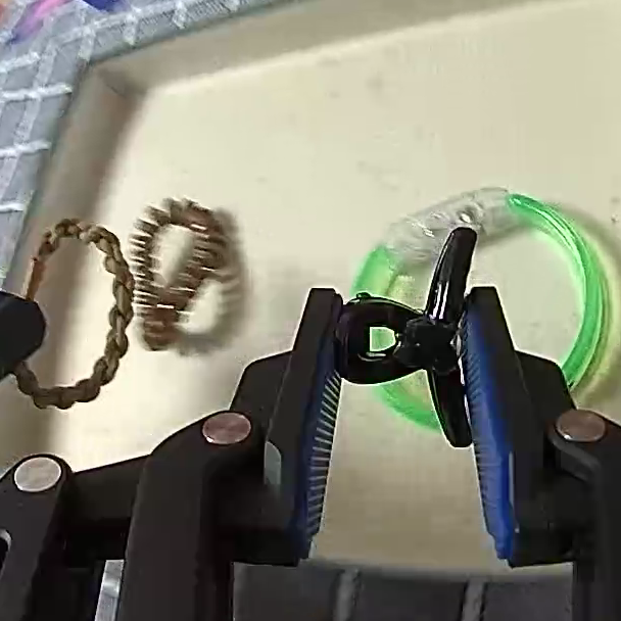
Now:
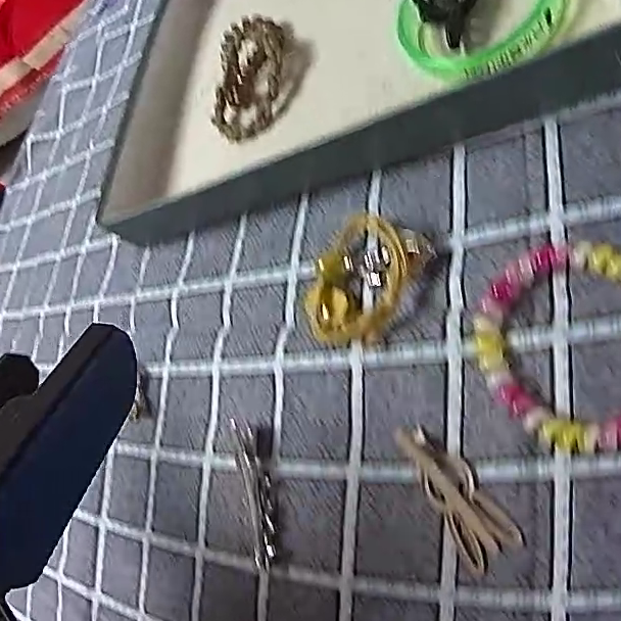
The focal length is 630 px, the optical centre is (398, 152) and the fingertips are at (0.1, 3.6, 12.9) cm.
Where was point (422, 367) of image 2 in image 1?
out of view
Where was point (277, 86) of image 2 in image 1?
[204, 329]
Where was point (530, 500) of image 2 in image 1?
out of view
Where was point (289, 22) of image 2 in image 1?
[232, 216]
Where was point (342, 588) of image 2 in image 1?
out of view
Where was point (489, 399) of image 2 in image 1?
out of view
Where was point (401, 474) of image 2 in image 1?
out of view
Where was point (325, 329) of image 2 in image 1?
out of view
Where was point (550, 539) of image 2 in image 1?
out of view
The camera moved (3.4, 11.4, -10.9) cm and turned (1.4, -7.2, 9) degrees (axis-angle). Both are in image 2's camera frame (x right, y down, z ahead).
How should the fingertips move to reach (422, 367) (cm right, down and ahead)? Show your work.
Same point in image 1: out of view, so can't triangulate
Estimated depth ≈ 21.1 cm
Right of the camera ≈ 0.9 cm
Down from the camera ≈ 7.5 cm
Offset = (right, down, depth) - fingertips = (0.9, 7.5, 21.1) - (0.1, 3.6, 12.9) = (0.8, 3.9, 8.2) cm
If I closed now, would that point be between the fingertips? no
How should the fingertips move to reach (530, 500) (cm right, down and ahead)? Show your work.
Same point in image 1: out of view, so can't triangulate
Estimated depth ≈ 16.8 cm
Right of the camera ≈ 4.0 cm
Down from the camera ≈ 10.6 cm
Offset = (right, down, depth) - fingertips = (4.0, 10.6, 16.8) - (0.1, 3.6, 12.9) = (3.9, 7.0, 3.9) cm
If I closed now, would that point be between the fingertips? no
